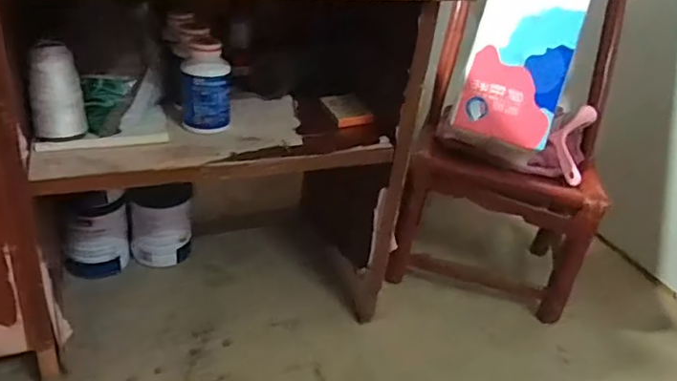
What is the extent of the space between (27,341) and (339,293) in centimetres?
59.3

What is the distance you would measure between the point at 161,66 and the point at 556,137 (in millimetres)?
742

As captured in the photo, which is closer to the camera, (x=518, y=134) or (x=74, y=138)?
(x=74, y=138)

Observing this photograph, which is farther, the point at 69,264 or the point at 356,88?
the point at 69,264

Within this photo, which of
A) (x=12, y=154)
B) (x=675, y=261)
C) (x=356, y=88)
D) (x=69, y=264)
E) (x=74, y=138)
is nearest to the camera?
(x=12, y=154)

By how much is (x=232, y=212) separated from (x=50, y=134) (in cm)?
59.8

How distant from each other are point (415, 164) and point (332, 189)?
306 millimetres

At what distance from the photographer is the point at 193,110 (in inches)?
33.83

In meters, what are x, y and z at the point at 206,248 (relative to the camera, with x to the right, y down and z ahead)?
(-0.309, 0.136, 1.328)

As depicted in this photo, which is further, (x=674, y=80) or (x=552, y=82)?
(x=674, y=80)

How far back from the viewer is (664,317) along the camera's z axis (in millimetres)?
1264

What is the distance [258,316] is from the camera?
47.29 inches

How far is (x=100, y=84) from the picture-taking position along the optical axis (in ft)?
2.773

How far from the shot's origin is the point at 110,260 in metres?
1.174

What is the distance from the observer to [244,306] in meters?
1.223

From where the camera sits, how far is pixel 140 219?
1.182 metres

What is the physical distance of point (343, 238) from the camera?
4.203ft

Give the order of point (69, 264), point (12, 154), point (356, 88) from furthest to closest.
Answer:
point (69, 264) > point (356, 88) > point (12, 154)

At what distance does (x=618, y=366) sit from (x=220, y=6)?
101.8cm

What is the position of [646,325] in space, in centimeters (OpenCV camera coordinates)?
(70.2, 30.7, 129.6)

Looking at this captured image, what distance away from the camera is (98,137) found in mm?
830

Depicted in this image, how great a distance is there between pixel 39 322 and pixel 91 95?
340mm

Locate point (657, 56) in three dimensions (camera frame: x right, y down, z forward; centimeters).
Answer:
(71.2, -29.9, 127.0)
